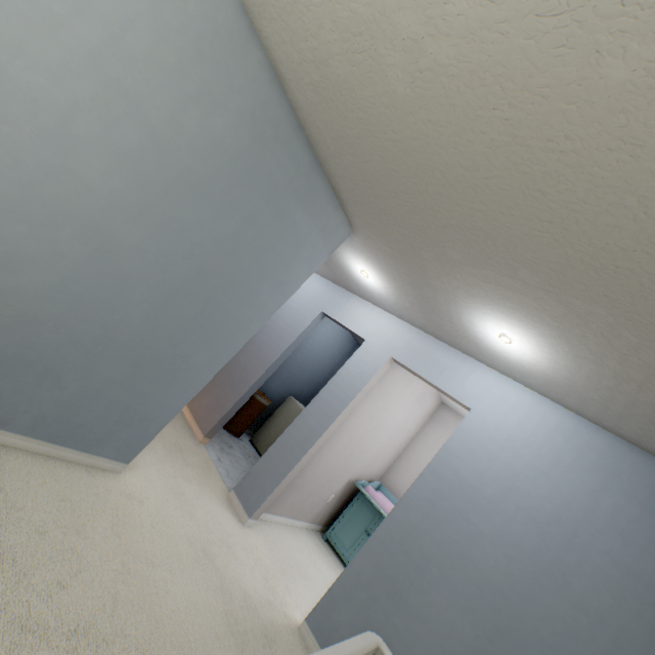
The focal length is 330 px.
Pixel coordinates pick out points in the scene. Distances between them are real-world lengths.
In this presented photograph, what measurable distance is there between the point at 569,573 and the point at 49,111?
3591 millimetres

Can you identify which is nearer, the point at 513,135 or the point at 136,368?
the point at 513,135

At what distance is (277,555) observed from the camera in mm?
3037

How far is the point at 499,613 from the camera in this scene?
200 centimetres

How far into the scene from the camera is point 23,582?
4.38ft

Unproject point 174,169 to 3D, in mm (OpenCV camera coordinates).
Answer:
(-810, -837, 1734)

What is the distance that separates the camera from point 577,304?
1.56m

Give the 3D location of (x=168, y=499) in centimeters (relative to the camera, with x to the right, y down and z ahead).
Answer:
(-121, 131, 248)

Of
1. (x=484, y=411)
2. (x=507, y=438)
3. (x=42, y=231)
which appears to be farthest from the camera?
(x=484, y=411)

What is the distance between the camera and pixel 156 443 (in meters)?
3.02

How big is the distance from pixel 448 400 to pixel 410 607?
292cm

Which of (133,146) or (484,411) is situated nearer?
(133,146)

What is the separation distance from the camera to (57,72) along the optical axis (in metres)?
1.34

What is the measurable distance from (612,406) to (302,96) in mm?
2590

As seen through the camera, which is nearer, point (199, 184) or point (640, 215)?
point (640, 215)

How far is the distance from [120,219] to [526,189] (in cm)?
189

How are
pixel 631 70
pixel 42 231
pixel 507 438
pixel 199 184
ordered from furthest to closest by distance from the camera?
pixel 507 438 → pixel 199 184 → pixel 42 231 → pixel 631 70

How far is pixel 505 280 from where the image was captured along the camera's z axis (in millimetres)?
1809

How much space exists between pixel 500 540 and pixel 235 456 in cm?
315

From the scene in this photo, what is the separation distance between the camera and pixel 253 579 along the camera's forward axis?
247cm

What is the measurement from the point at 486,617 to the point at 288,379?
4019mm

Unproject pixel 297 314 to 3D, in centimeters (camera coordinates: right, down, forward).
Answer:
(-39, -17, 425)

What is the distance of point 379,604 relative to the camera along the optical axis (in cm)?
227
